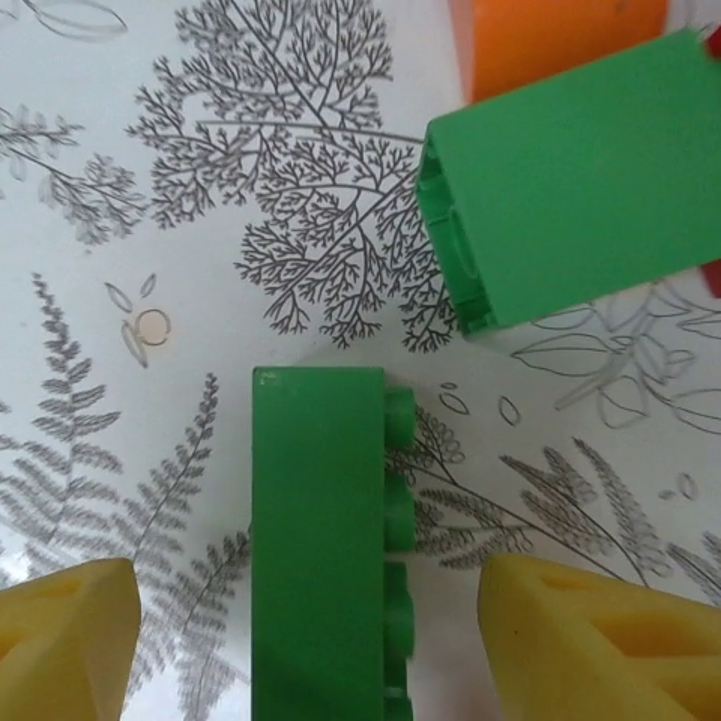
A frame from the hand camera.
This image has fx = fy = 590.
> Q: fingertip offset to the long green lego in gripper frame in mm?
Right by 3mm / up by 12mm / back by 4mm
